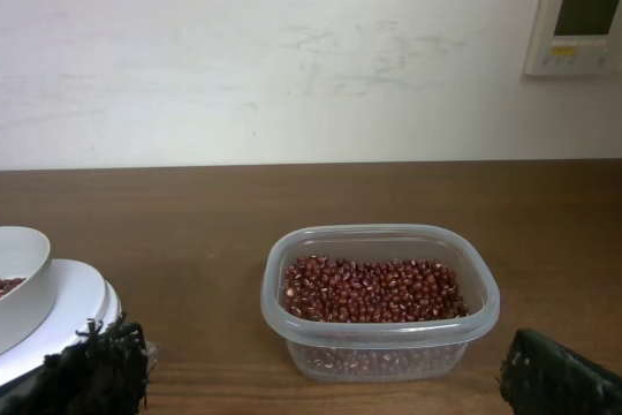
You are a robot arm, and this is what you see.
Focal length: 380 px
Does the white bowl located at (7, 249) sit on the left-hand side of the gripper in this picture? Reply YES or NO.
YES.
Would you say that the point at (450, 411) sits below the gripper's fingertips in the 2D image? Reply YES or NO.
YES.
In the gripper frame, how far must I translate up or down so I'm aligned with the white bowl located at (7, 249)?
Down: 8.6 cm.
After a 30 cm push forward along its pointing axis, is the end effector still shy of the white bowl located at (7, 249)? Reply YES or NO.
NO.
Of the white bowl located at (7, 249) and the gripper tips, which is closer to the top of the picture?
The white bowl located at (7, 249).
